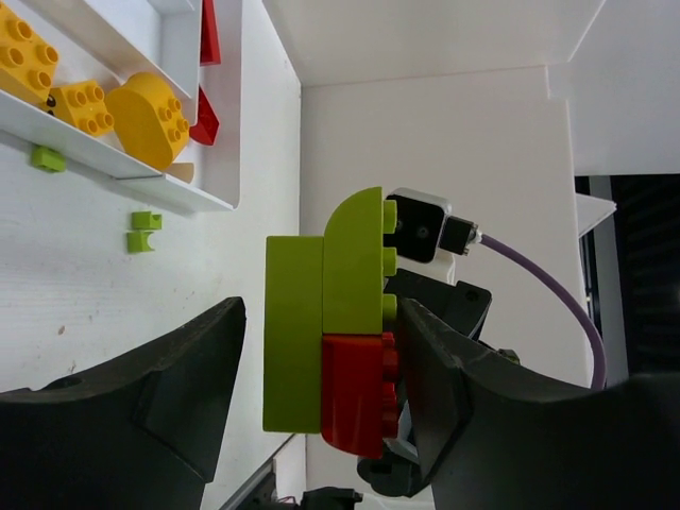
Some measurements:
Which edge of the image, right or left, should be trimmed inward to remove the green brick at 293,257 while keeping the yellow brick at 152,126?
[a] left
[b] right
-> b
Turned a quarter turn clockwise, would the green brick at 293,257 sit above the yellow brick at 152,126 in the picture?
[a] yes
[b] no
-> b
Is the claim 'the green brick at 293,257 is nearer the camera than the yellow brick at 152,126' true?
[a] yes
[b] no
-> a
